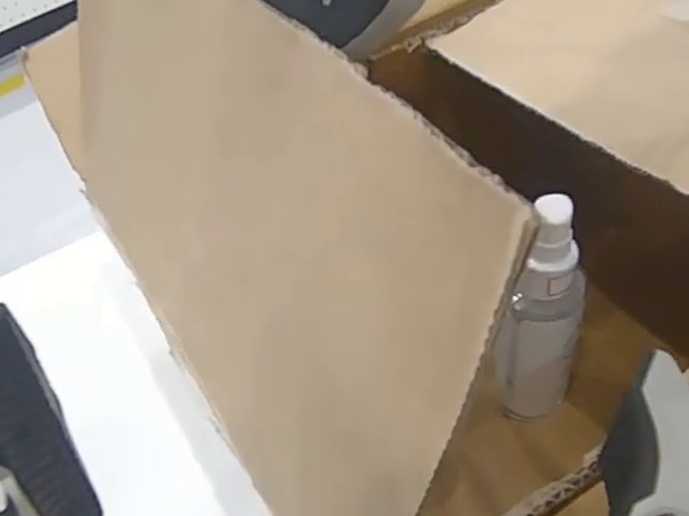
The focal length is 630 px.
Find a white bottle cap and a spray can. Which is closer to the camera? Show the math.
White bottle cap: pixel (555, 250), depth ≈ 25.9 cm
Spray can: pixel (538, 337), depth ≈ 28.8 cm
Comparison: 25.9 < 28.8
Closer to the camera: white bottle cap
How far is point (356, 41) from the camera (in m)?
0.139
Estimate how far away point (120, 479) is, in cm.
37.5
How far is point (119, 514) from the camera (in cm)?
36.1
